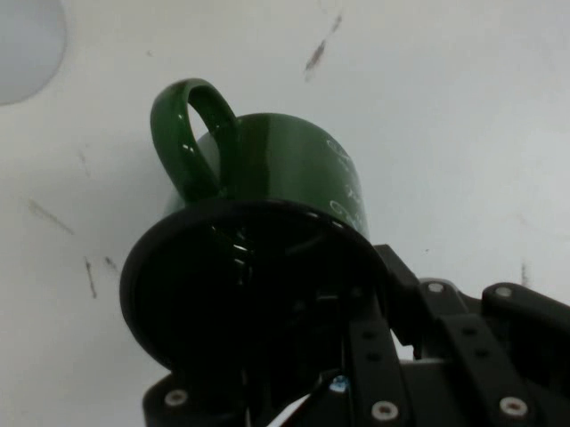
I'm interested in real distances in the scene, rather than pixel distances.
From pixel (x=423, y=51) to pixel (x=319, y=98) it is 74mm.
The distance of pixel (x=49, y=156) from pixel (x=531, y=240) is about 334mm.
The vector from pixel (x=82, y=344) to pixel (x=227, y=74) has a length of 217mm.
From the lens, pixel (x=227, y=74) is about 369mm away.
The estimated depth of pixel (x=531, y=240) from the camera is 357mm.
